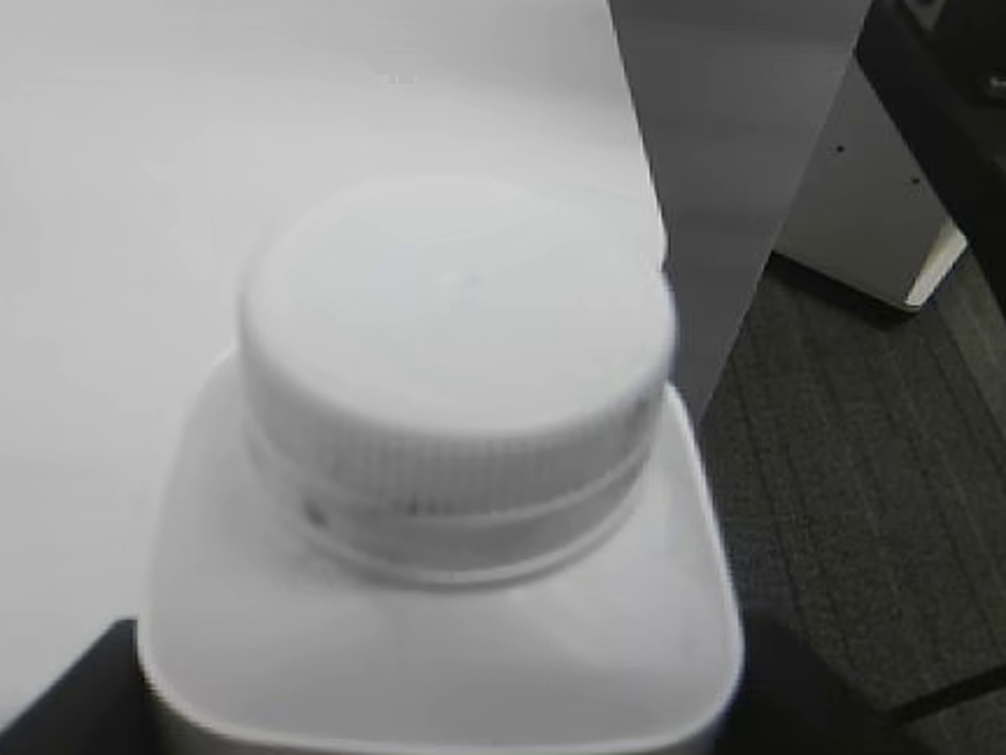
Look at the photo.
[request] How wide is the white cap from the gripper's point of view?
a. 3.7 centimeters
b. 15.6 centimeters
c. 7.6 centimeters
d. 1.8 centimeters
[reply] a. 3.7 centimeters
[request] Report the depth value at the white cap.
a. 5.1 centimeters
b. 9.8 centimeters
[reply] b. 9.8 centimeters
